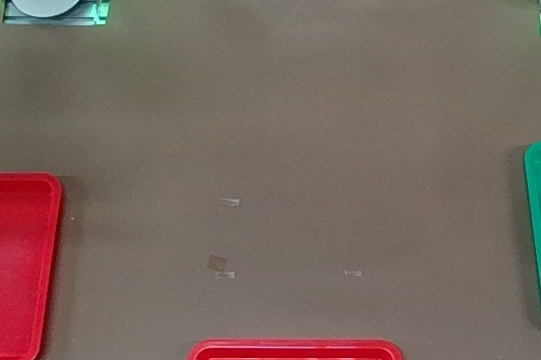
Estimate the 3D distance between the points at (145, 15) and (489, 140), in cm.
69.2
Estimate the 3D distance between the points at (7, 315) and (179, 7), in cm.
65.5
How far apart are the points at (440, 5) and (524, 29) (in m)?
0.167
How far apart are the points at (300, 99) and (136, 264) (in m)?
0.418
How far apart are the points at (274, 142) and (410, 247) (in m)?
0.308
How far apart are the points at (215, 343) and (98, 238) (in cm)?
28.0
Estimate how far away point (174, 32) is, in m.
1.259
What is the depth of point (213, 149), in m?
1.185
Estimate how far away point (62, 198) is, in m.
1.142
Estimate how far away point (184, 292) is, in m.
1.096
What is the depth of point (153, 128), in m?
1.192
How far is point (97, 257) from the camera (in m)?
1.115
